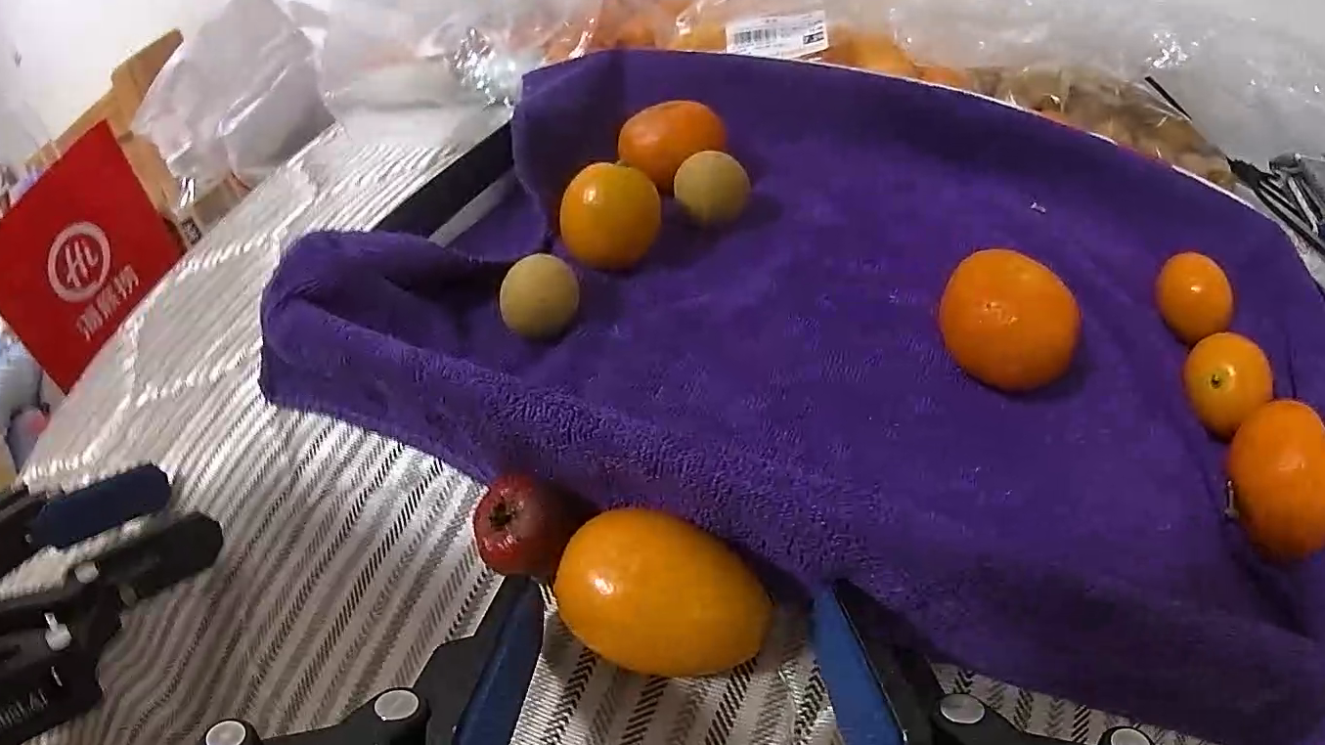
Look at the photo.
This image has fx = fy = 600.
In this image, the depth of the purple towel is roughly 15.4 cm.
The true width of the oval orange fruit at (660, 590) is 4.1 cm.
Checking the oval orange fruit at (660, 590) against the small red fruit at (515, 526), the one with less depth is the oval orange fruit.
